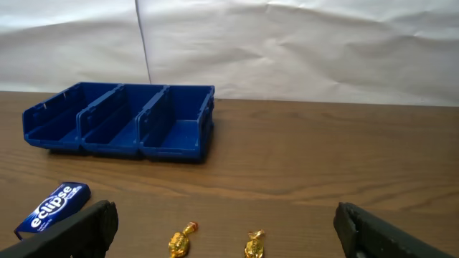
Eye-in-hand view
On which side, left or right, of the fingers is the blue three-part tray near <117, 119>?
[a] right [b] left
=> b
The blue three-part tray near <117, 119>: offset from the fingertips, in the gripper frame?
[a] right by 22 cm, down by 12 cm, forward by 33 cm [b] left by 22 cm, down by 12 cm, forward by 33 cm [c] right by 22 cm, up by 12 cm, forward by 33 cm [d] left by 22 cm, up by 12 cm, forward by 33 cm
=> b
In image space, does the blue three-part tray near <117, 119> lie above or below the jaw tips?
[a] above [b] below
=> a
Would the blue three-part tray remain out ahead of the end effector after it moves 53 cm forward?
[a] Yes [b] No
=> b
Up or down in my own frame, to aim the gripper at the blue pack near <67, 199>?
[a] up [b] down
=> b
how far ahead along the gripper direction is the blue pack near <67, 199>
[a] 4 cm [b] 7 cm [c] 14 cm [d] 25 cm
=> c
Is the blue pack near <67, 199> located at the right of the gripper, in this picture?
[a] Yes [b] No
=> b
